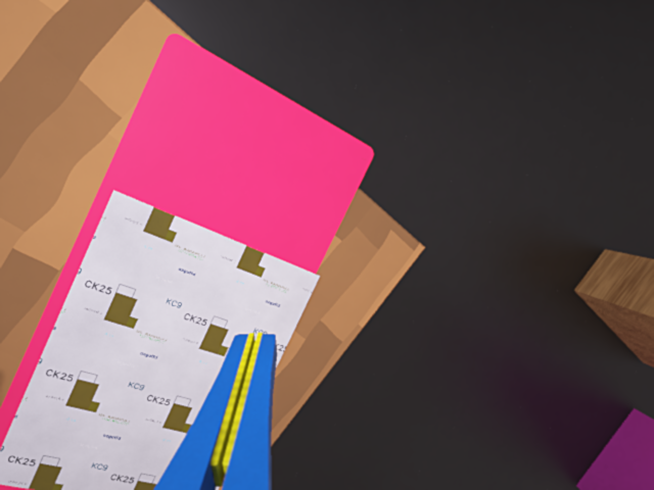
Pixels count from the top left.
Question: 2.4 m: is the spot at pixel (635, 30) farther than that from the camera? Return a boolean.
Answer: false

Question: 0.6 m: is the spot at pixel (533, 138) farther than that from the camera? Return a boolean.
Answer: true

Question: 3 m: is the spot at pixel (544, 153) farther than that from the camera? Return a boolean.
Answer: false

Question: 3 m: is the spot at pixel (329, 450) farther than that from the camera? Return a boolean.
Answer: false

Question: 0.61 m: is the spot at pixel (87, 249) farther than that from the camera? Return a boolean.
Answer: false

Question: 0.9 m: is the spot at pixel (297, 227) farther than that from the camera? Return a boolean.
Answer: false

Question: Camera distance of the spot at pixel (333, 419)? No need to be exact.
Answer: 1.3 m

